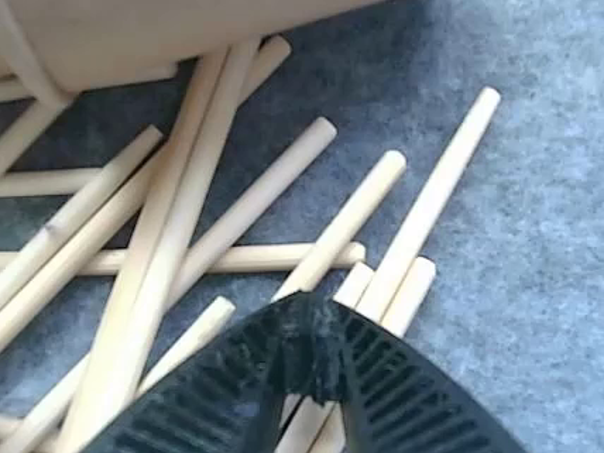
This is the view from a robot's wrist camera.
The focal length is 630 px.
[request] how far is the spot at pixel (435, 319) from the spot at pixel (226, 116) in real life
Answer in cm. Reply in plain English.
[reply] The straight-line distance between the spot at pixel (226, 116) and the spot at pixel (435, 319) is 6 cm.
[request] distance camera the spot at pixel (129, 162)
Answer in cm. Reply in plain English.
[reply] The camera is separated from the spot at pixel (129, 162) by 14 cm.
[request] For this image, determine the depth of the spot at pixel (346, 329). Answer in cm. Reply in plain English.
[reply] Measured from the camera, the spot at pixel (346, 329) is 11 cm away.
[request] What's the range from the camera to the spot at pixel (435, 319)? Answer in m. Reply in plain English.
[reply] Along the camera's viewing axis, the spot at pixel (435, 319) is 0.13 m out.
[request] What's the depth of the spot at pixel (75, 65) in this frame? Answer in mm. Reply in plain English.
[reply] The camera sees the spot at pixel (75, 65) at a depth of 103 mm.
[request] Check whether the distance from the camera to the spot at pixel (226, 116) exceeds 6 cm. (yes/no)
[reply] Yes
